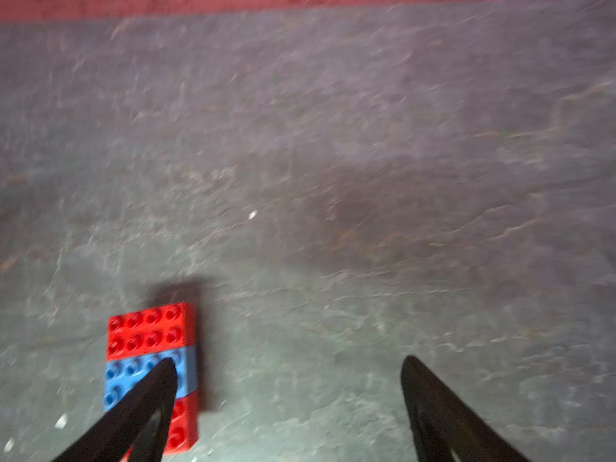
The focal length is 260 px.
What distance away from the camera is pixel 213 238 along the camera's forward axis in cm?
25.8

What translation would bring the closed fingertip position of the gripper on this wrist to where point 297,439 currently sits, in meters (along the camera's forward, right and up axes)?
(0.115, -0.002, -0.107)

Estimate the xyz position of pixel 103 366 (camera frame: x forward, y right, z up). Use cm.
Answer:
(22.6, -18.9, -11.6)

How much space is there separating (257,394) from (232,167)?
0.21 meters

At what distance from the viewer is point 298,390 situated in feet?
0.72

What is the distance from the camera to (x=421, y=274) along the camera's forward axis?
245 mm

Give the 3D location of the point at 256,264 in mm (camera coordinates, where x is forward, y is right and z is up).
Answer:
(250, -51, -30)

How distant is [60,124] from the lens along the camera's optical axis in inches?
11.92

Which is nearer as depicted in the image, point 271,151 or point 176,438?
point 176,438

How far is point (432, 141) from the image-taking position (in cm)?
28.2

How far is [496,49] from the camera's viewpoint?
313 mm

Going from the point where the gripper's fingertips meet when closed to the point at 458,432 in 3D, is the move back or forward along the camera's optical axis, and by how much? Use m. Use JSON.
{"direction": "back", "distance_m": 0.028}

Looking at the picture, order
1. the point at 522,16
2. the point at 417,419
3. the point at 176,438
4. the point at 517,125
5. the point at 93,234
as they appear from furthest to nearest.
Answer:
1. the point at 522,16
2. the point at 517,125
3. the point at 93,234
4. the point at 176,438
5. the point at 417,419

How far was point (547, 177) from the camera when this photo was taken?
268 millimetres

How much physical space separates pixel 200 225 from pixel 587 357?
34.9 centimetres

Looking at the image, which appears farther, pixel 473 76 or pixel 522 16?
pixel 522 16

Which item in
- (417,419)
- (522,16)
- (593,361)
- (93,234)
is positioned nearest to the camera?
(417,419)

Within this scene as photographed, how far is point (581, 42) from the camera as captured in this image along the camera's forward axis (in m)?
0.31

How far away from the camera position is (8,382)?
223mm

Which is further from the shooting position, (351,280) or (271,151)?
(271,151)

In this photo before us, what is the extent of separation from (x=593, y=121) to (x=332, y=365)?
344 millimetres

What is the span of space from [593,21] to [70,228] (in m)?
0.63

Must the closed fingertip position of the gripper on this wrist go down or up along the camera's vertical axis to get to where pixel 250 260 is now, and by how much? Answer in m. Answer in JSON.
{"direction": "up", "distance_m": 0.023}

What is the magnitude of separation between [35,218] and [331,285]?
335 mm

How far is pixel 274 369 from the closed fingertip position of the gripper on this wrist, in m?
0.14

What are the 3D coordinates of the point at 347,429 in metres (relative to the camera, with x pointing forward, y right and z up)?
(0.213, 0.030, -0.148)

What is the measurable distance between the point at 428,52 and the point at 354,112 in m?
0.12
